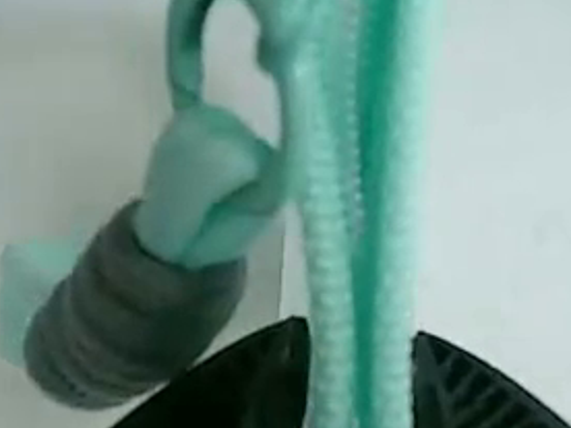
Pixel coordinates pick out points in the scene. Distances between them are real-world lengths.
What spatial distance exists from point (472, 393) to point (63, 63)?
0.23 m

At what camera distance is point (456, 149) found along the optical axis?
339 millimetres

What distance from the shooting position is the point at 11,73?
12.00 inches

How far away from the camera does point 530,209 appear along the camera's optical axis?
1.094 ft

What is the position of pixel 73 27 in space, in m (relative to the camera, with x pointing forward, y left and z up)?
(0.321, 0.070, 0.062)

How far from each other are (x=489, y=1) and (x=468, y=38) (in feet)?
0.09

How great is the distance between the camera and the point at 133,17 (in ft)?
1.09

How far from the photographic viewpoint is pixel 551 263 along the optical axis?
32.3 centimetres

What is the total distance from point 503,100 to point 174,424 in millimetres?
271

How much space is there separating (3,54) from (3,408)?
117mm

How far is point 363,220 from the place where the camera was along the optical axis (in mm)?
119

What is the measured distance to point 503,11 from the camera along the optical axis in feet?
1.27

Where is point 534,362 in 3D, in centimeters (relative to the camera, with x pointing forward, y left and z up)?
(29.9, -8.1, -4.9)

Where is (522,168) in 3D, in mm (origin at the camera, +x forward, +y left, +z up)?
(343, -89, 17)

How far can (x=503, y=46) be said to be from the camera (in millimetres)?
377

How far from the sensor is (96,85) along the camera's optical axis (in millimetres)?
311

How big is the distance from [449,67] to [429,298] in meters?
0.11

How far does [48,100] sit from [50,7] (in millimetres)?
39
